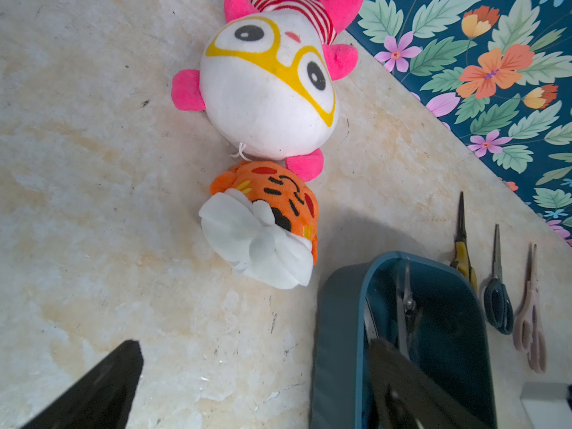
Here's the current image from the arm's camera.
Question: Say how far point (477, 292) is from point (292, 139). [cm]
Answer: 37.7 cm.

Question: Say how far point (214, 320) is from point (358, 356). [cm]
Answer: 11.0 cm.

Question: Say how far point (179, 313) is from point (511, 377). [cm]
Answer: 48.2 cm.

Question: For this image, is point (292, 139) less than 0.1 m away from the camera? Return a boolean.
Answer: False

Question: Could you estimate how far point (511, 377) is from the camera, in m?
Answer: 0.388 m.

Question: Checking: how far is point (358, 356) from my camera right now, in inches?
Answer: 6.9 in.

